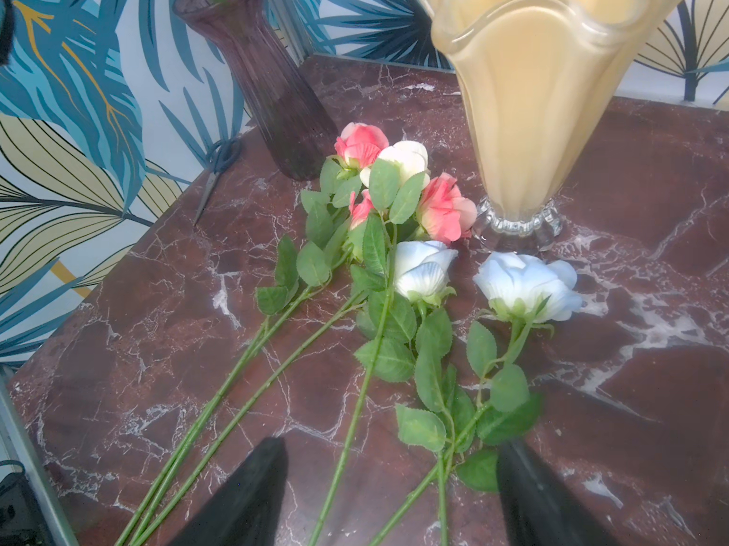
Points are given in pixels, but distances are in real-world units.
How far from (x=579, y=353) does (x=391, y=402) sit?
0.572 ft

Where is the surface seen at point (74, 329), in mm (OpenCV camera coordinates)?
(-414, 76, 493)

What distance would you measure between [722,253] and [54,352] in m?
0.797

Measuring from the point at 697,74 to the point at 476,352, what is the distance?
0.408 metres

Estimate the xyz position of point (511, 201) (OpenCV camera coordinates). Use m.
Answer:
(0.131, -0.059, 0.272)

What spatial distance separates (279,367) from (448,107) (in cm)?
40.4

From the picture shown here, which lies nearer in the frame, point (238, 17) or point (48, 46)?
point (238, 17)

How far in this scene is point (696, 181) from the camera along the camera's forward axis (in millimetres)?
300

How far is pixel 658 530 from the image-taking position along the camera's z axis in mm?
207

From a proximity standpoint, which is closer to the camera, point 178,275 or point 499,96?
point 499,96

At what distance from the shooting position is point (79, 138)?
1.631ft

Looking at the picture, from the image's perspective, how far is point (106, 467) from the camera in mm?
371

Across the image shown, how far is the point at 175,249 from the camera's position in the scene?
505 millimetres

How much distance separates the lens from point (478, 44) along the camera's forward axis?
0.502 ft

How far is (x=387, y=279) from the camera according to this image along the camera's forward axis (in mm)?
312

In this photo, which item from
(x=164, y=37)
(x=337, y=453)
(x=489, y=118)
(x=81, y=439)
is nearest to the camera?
(x=489, y=118)

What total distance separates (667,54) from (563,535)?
0.517m

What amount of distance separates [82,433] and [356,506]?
0.346m

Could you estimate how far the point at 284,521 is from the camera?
0.948 feet

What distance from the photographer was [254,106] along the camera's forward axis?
1.319 ft

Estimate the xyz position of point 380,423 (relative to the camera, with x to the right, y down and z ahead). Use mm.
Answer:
(16, 131, 300)

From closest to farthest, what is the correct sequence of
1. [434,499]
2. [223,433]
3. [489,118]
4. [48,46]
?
[489,118] → [434,499] → [223,433] → [48,46]

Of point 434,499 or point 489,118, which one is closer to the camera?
point 489,118
